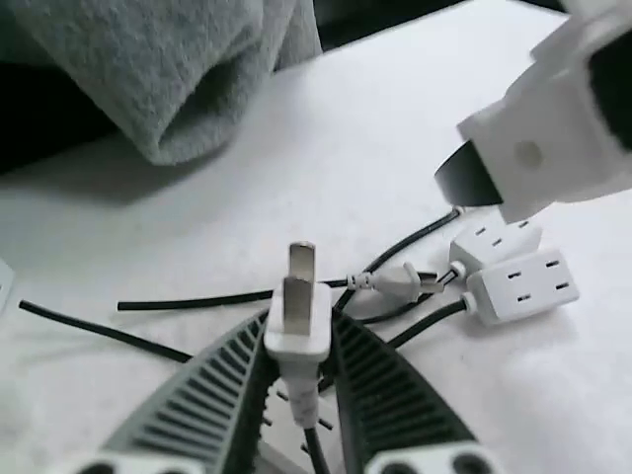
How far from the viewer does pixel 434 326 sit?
21.9 cm

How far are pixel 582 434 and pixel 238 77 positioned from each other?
0.915 feet

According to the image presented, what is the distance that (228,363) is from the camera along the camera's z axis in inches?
4.04

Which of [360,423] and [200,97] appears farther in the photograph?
[200,97]

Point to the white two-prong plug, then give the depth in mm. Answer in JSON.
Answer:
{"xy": [294, 307], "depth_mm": 110}

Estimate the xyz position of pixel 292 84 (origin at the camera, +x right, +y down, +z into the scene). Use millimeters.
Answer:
(-14, -125, 376)

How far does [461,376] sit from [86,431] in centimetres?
16.3

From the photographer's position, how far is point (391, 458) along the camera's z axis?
0.074m

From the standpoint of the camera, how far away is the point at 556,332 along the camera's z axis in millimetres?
217

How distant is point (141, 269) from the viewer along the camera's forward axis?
246mm

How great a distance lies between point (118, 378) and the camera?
0.668ft

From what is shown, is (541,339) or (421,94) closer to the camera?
(541,339)

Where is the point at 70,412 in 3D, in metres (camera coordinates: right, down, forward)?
(-0.103, 0.077, 0.194)

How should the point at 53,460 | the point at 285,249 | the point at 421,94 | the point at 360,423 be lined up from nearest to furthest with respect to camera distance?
1. the point at 360,423
2. the point at 53,460
3. the point at 285,249
4. the point at 421,94

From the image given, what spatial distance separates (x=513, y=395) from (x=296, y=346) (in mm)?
134

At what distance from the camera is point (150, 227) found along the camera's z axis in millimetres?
268

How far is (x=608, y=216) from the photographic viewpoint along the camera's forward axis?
27.1cm
